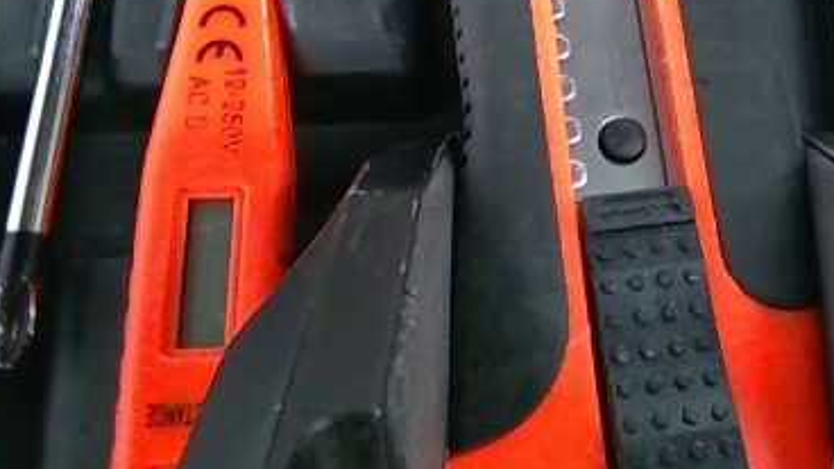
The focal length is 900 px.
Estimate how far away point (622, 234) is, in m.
0.093
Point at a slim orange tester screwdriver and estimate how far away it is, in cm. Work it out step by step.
Location: (216, 205)
Endpoints: (141, 193), (290, 208)
Size in pixels = √((290 − 141)² + (208 − 193)²) = 150 px
Physical size ≈ 1.6 cm
Depth = focal length × physical size / size in pixels = 900 × 1.6 / 150 = 9.6 cm
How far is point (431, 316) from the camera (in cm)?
7.9
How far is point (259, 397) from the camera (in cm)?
6.2
